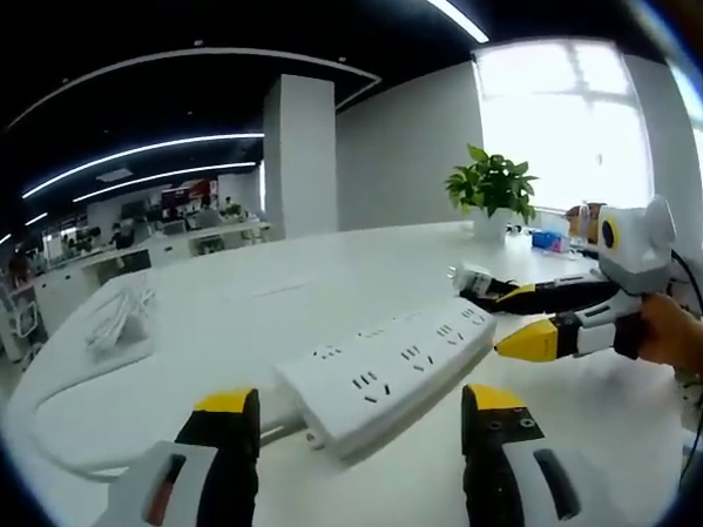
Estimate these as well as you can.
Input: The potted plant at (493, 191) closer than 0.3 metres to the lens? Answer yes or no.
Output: no
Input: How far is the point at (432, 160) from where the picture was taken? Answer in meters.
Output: 2.40 metres
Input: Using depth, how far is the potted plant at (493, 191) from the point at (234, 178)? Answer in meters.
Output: 5.06 metres
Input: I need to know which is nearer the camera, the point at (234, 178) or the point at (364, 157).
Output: the point at (364, 157)
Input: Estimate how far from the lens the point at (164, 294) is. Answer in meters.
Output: 0.39 metres
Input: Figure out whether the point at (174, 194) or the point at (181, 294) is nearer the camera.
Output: the point at (181, 294)
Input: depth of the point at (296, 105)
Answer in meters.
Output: 2.34 metres
